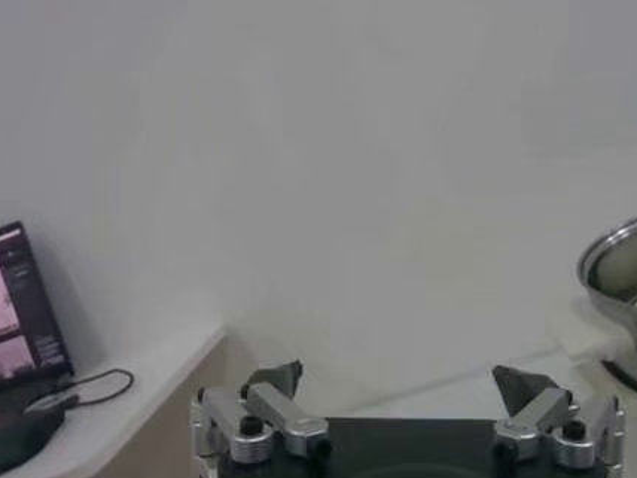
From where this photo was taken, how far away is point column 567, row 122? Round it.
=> 63 cm
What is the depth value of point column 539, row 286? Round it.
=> 68 cm
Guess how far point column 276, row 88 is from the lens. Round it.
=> 71 cm
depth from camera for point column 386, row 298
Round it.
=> 74 cm
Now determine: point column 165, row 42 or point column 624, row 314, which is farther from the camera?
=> point column 165, row 42
